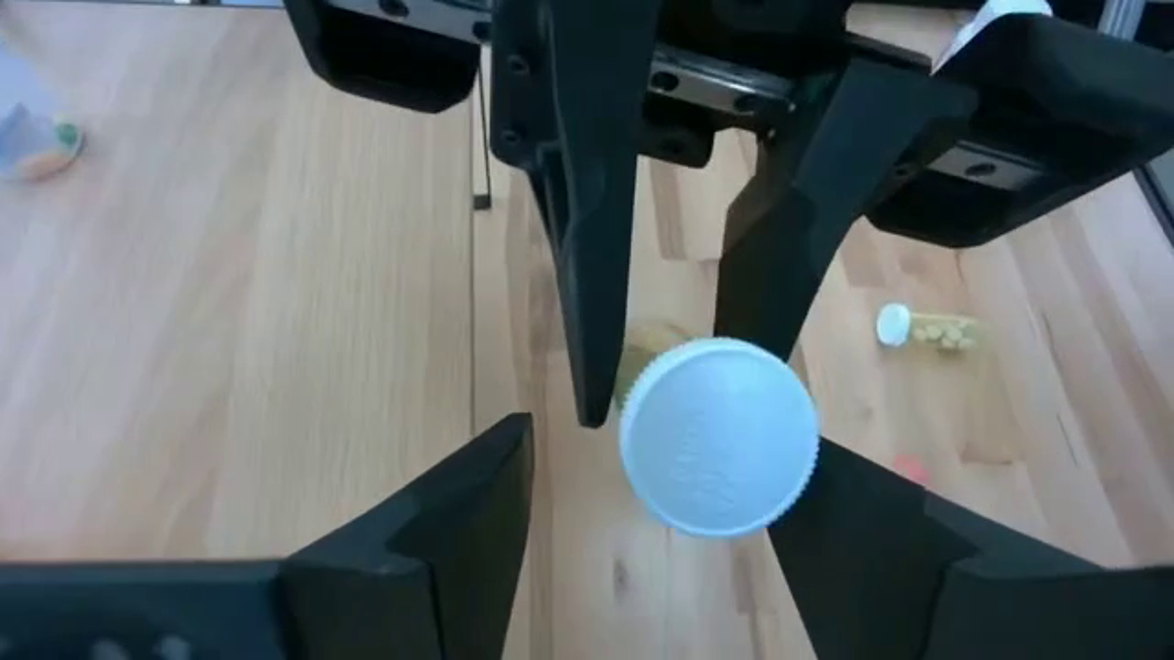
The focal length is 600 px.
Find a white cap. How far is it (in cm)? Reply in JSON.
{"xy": [719, 422], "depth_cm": 7.5}
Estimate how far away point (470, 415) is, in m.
0.195
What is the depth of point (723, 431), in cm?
7.6
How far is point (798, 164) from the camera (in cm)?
11.6
